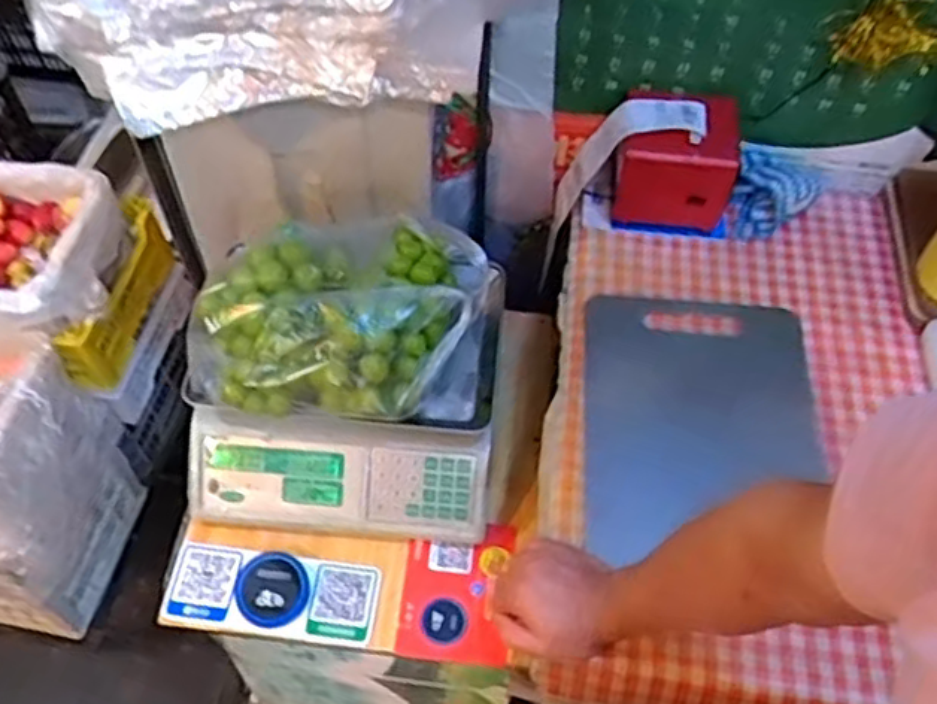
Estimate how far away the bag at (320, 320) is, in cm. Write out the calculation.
Endpoints: (187, 327), (486, 325)
Real span ≈ 31.4 cm
Span in pixels = √((486 − 187)² + (327 − 325)²) = 299 px
Focal length ≈ 880 px
Distance from the camera = focal length × real span ÷ span in pixels = 880 × 31.4 ÷ 299 = 92.4 cm
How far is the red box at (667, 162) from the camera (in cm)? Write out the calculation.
Endpoints: (674, 93), (674, 230)
Real span ≈ 15.8 cm
Span in pixels = 230 − 93 = 137 px
Distance from the camera = focal length × real span ÷ span in pixels = 880 × 15.8 ÷ 137 = 101.5 cm
